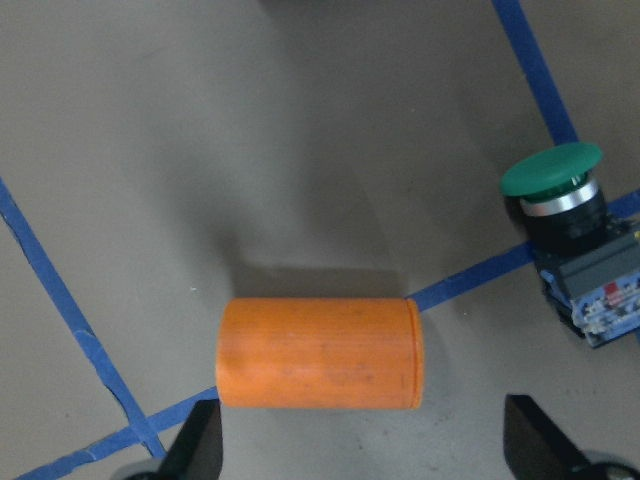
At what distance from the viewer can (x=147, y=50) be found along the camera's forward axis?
0.202 metres

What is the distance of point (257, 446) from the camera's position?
23.4 centimetres

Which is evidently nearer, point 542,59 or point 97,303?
point 542,59

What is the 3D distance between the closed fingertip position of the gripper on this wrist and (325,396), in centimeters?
2.5

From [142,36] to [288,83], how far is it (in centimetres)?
6.7

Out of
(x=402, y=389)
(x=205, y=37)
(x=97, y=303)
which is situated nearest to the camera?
(x=402, y=389)

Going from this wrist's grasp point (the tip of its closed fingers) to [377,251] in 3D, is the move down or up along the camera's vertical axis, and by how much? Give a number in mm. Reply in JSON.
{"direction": "up", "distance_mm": 53}

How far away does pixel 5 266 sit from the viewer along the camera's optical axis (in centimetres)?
22.1

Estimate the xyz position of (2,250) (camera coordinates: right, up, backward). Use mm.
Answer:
(-152, -4, -220)

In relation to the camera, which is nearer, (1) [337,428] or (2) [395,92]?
(2) [395,92]

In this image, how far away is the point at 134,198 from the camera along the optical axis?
21.4cm

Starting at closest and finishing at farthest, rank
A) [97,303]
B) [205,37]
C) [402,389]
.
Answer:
[402,389] → [205,37] → [97,303]

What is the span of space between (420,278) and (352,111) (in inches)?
3.23

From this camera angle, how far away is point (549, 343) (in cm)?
22.0

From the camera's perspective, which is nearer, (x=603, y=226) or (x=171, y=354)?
(x=603, y=226)

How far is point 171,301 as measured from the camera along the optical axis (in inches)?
8.75

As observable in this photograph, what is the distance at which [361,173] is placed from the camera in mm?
208

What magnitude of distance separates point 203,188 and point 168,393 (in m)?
0.104

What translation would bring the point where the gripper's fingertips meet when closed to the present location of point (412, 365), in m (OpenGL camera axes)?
(0.022, 0.010, -0.017)

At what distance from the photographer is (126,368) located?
22.9cm

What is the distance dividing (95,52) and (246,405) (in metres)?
0.166

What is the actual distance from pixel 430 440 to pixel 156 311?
5.87 inches

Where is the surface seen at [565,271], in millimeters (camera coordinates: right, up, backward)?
(97, -12, -185)

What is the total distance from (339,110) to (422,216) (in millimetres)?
60

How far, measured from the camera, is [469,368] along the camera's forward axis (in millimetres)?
223

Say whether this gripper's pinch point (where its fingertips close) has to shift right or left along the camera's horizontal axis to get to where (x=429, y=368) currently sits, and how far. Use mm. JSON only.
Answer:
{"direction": "right", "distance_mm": 39}

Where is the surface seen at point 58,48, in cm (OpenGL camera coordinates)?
(-11.6, 8.5, -20.3)
